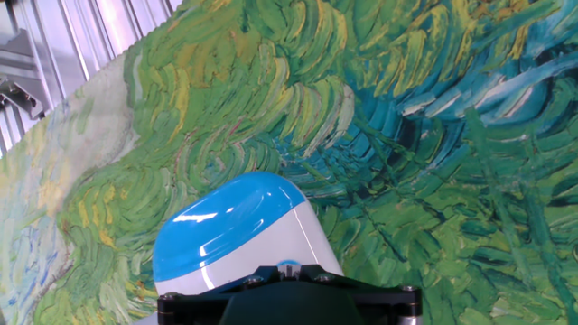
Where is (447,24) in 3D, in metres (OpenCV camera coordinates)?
(0.099, -0.092, 0.262)

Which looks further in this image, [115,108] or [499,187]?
[115,108]

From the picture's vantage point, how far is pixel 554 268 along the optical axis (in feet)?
0.780

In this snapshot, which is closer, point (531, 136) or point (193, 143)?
point (531, 136)

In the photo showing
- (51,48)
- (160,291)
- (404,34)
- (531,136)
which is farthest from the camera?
(51,48)

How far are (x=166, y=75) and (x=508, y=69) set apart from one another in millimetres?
272

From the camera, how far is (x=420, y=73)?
270 mm

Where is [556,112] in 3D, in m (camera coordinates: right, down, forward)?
(0.153, -0.032, 0.236)

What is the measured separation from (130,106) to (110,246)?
13.9 centimetres

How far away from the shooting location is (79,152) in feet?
1.367

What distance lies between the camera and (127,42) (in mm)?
388

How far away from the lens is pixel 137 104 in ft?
1.251

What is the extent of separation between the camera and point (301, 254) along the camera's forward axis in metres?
0.282

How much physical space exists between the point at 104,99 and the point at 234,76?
0.493 ft

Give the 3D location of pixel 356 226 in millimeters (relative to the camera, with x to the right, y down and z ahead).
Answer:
(46, 41, 291)

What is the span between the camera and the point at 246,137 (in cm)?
33.1

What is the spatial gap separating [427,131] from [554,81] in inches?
2.95

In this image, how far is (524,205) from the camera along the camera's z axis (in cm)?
24.4

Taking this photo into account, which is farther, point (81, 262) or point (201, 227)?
point (81, 262)

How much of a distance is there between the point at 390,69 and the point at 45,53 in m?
0.375

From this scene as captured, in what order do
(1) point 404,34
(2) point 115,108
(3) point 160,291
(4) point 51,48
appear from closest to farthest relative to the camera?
(1) point 404,34 → (3) point 160,291 → (2) point 115,108 → (4) point 51,48

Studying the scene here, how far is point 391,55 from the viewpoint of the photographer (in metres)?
0.278

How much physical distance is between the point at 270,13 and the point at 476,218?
8.33 inches
